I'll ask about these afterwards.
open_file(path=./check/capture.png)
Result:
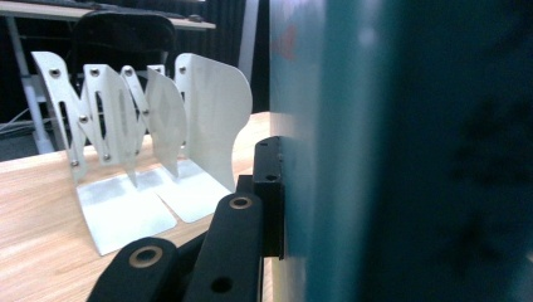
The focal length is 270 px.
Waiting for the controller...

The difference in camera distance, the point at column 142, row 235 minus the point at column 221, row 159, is -8.9 cm.
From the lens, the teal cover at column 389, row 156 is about 4.0 cm away.
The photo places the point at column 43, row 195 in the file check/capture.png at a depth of 33.7 cm.
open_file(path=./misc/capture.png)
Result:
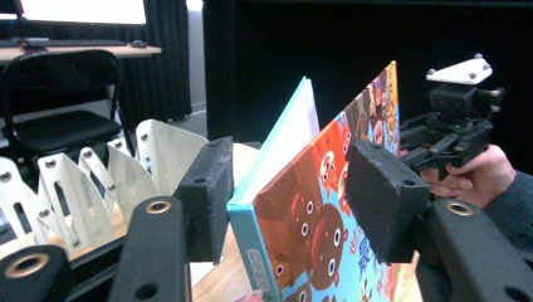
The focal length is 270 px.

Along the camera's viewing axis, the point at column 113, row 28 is 171.5 cm out.
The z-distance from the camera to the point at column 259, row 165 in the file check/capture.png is 10.1 cm.
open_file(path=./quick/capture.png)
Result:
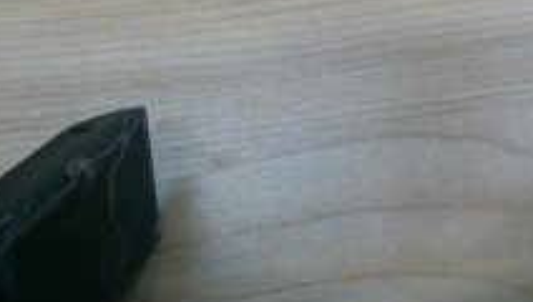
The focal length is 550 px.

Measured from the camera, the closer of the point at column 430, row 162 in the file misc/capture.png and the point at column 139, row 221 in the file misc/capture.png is the point at column 139, row 221 in the file misc/capture.png.
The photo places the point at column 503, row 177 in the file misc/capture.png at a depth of 31.0 cm.
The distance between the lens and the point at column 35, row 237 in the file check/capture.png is 28.1 cm.
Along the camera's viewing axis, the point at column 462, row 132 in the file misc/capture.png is 28.8 cm out.
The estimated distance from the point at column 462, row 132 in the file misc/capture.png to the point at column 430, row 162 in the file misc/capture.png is 5.2 cm.
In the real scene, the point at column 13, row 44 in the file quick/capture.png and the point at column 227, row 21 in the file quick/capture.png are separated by 4.6 cm, point to point.
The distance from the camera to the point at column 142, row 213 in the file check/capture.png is 33.2 cm.
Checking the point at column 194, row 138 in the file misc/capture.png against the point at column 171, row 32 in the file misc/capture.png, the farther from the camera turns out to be the point at column 171, row 32 in the file misc/capture.png.
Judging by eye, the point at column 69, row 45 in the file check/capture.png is 155.3 cm from the camera.
